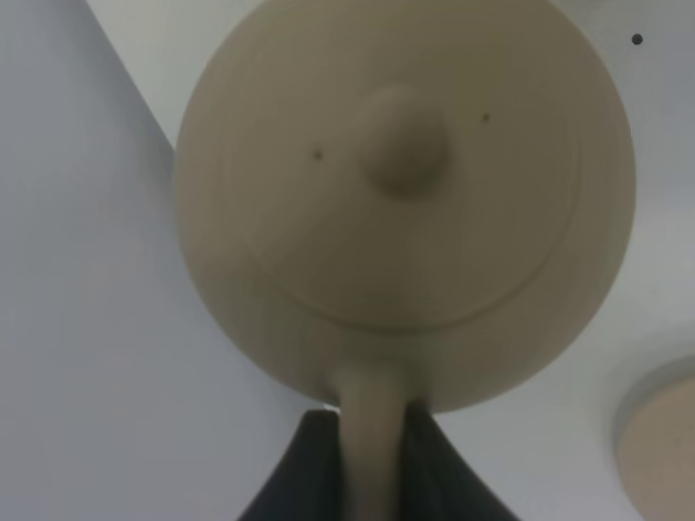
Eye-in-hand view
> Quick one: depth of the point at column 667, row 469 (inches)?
9.5 inches
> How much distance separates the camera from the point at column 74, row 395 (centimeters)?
28.2 centimeters
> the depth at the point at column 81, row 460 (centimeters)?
28.7 centimeters
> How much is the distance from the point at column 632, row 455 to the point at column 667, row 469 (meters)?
0.012 meters
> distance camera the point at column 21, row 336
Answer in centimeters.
27.1 centimeters
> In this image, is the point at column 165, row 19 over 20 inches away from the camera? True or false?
False
